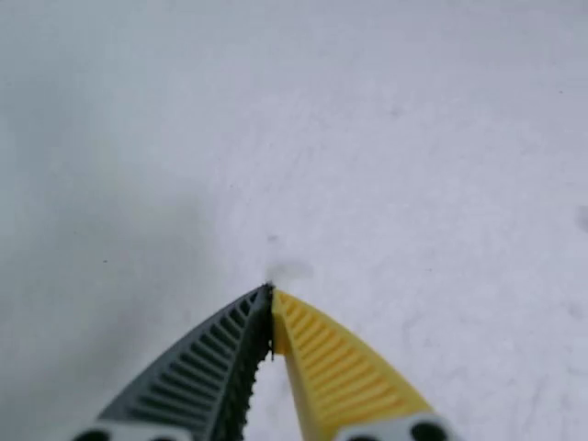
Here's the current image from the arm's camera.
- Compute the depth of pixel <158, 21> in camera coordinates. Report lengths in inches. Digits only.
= 9
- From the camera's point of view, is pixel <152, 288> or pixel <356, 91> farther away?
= pixel <356, 91>
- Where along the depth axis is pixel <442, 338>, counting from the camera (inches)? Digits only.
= 7
